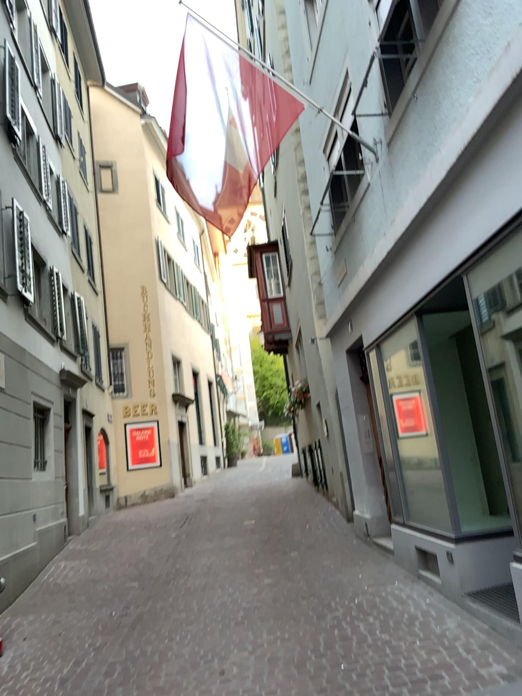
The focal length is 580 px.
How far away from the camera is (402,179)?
4.65 meters

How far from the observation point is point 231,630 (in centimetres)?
465

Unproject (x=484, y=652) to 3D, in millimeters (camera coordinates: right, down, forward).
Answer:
(1356, 1874, 3566)

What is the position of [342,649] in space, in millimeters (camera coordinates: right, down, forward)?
(549, 2072, 3980)

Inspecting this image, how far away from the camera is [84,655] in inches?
182

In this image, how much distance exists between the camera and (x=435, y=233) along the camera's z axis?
421 cm

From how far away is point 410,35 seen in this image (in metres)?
4.20

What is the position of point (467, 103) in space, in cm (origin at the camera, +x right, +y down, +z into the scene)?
(117, -138, 331)

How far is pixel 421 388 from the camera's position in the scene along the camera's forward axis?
4.93 meters

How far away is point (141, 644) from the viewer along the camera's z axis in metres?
4.66

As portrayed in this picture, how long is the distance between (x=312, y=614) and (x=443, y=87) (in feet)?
13.3

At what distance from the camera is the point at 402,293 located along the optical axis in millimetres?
4957

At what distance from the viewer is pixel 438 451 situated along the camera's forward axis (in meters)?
4.65

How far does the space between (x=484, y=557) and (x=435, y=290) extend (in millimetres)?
2068

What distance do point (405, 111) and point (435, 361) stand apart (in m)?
2.03
